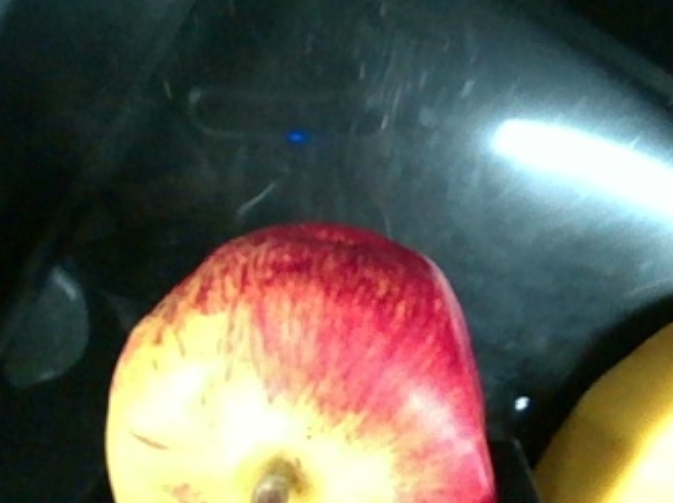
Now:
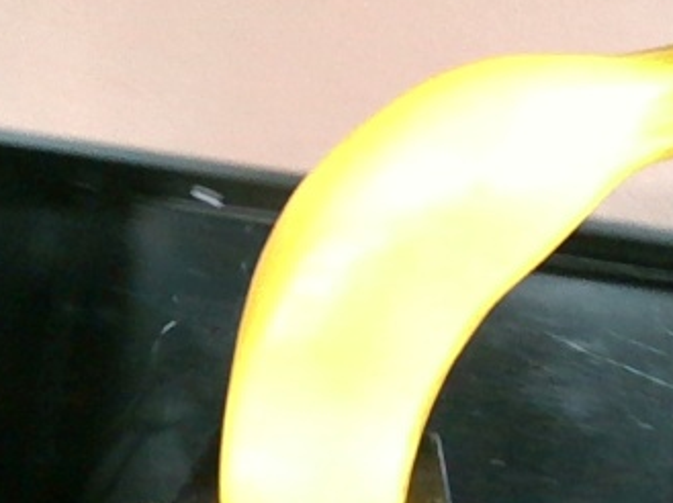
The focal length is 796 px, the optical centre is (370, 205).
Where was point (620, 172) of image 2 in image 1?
moved
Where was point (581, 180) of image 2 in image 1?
moved
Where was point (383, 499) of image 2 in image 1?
moved
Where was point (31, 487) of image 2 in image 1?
[95, 178]
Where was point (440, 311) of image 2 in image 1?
moved
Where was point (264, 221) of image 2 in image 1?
out of view
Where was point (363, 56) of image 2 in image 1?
out of view
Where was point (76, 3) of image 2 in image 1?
out of view
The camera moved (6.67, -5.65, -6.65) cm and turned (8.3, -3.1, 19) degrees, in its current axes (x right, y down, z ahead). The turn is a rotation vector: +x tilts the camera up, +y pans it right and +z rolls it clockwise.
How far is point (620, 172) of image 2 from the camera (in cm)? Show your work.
In image 1: it moved, so can't triangulate
Depth by eye ≈ 12.6 cm
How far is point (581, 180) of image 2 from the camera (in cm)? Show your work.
In image 1: it moved, so can't triangulate
Depth by eye ≈ 12.2 cm
